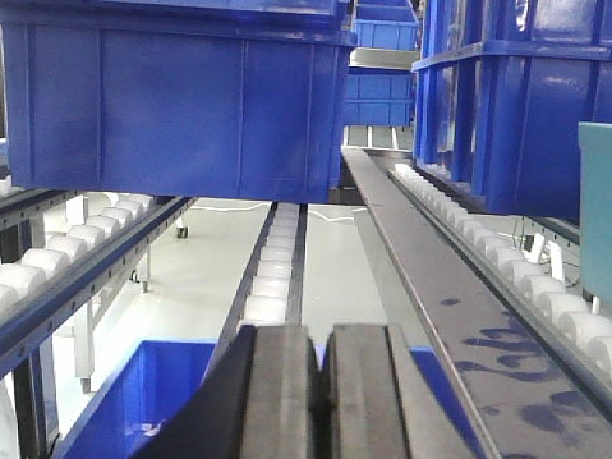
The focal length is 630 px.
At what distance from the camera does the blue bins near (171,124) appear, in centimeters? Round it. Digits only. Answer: 61
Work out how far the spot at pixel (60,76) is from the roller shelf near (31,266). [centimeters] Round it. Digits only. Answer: 23
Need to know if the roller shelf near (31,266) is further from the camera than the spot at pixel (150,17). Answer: no
